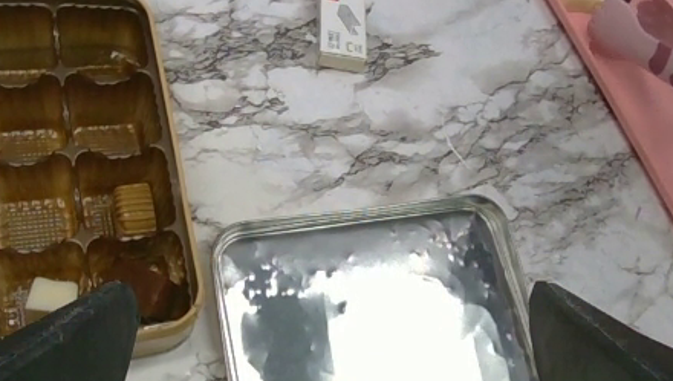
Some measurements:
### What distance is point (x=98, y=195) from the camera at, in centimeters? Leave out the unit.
34.0

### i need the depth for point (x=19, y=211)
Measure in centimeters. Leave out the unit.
33.3

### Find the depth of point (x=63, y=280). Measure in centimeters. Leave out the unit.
31.1

